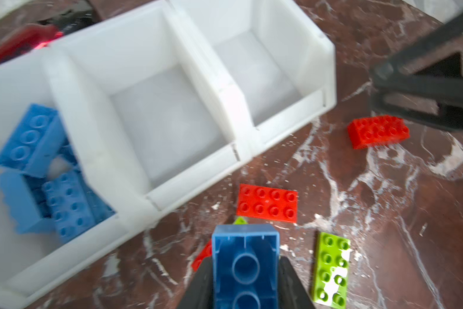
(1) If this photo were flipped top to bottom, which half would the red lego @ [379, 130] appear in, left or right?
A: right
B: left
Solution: A: right
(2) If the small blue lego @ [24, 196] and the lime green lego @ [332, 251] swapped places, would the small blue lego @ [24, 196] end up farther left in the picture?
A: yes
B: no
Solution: B: no
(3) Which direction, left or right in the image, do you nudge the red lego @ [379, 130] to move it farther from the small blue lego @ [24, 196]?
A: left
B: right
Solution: B: right
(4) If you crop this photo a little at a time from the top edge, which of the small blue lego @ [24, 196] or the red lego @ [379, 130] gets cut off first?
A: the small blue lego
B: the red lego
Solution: B: the red lego
